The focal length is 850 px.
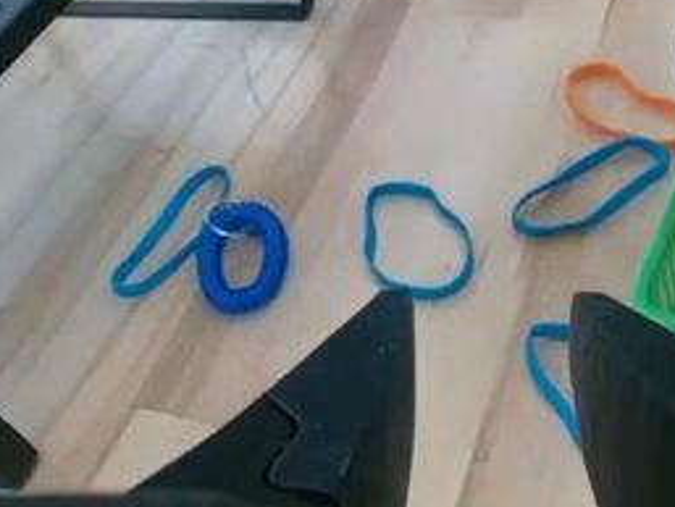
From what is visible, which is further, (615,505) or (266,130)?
(266,130)

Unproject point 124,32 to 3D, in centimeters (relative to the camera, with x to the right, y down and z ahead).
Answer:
(-13.4, -14.1, 54.6)

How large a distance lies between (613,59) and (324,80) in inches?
6.07

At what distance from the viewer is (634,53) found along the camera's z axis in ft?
1.364

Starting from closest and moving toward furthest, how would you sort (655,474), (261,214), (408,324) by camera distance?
(655,474) < (408,324) < (261,214)

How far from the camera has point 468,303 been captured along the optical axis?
341 millimetres

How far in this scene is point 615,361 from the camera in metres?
0.085

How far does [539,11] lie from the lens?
1.500 feet

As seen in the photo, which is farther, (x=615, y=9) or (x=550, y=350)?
(x=615, y=9)

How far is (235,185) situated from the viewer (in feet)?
1.390

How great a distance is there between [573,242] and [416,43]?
0.563 feet

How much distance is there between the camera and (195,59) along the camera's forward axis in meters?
0.506

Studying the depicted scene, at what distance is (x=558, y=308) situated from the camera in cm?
32.8

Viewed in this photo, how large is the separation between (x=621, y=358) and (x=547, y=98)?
345 millimetres

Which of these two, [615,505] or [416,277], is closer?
[615,505]

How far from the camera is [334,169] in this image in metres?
0.413

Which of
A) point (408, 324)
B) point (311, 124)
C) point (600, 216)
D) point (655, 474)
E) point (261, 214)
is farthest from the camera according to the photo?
point (311, 124)

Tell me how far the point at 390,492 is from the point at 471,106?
1.153 feet

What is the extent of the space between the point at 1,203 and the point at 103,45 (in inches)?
5.29

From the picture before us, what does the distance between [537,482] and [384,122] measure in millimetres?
205

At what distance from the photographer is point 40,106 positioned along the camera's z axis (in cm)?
51.1

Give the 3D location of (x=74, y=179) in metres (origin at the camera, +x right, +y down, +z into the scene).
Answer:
(-0.135, -0.039, 0.456)

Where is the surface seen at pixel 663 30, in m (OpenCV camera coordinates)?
(0.171, -0.117, 0.423)
